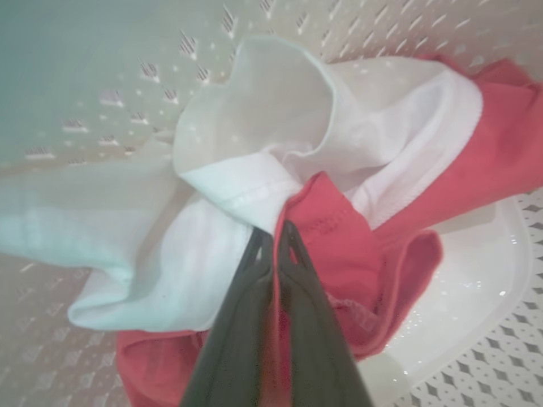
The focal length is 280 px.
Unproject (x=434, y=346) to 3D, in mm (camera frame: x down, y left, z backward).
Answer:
(101, -114, -188)

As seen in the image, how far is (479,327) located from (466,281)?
0.105ft

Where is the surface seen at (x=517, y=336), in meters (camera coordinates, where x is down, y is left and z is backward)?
(0.083, -0.153, -0.161)

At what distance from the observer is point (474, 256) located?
182 millimetres

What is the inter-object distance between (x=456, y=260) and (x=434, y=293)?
0.091ft

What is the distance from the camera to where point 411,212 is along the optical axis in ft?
0.42

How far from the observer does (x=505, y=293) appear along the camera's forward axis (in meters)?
0.17

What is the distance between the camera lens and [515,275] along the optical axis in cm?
17.1

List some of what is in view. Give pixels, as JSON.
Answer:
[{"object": "clothing", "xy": [353, 169]}]

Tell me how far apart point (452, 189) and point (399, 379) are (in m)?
0.14

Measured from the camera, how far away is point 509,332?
165 millimetres

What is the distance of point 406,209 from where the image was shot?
0.13 metres

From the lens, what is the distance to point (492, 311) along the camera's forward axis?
179 mm

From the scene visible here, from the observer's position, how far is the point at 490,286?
180mm

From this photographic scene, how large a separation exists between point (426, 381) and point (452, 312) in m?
0.05
